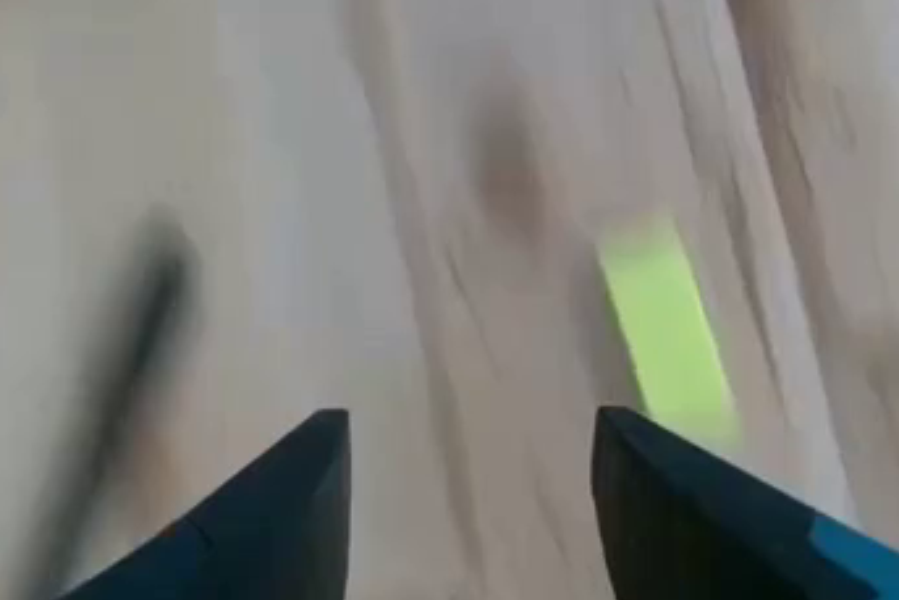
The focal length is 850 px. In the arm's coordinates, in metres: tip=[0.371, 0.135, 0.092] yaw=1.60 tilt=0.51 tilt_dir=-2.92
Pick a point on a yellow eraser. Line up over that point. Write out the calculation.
Yellow eraser: at (669, 336)
Spot straight below the gripper: (489, 433)
Gap right in the image: about 0.043 m
Gap up in the image: about 0.023 m
Image right, in the arm's axes = (cos(yaw), sin(yaw)) = (cos(1.60), sin(1.60)) = (-0.029, 1.000)
Image up, in the arm's axes = (-sin(yaw), cos(yaw)) = (-1.000, -0.029)
Move = gap right * image right + gap up * image up = 0.043 * (-0.029, 1.000) + 0.023 * (-1.000, -0.029) = (-0.024, 0.042) m
Target = tip + move = (0.371, 0.135) + (-0.024, 0.042) = (0.347, 0.177) m
Distance to move = sqrt((-0.024)^2 + 0.042^2) = 0.048 m
Lined up to begin with (within 0.02 m)? 0.048 >= 0.02, so no
